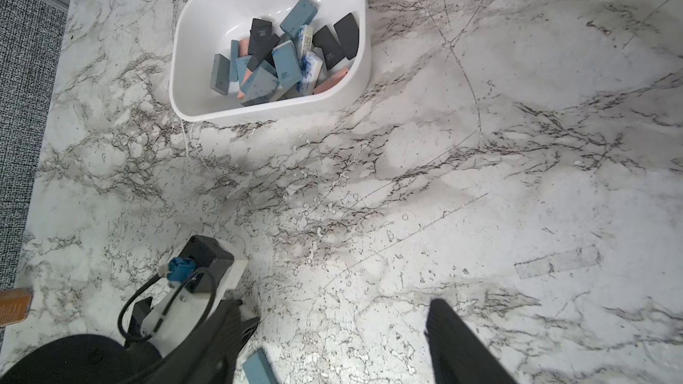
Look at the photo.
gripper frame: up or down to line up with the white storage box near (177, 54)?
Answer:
You'd move up.
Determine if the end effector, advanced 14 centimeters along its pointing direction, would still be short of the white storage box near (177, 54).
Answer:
yes
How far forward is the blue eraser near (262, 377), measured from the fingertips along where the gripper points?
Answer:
The blue eraser near (262, 377): 10.7 centimeters.
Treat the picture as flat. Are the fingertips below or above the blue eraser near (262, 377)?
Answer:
In the picture, the fingertips are above the blue eraser near (262, 377).
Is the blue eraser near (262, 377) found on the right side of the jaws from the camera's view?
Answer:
no
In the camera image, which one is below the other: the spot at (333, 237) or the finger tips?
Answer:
The finger tips appear below the spot at (333, 237) in the camera image.
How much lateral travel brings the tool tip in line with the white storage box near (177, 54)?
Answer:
Just about 20.1 centimeters to the left.
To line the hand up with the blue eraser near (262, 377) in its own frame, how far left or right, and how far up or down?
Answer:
Move the gripper 7.7 centimeters to the left and 23.7 centimeters down.
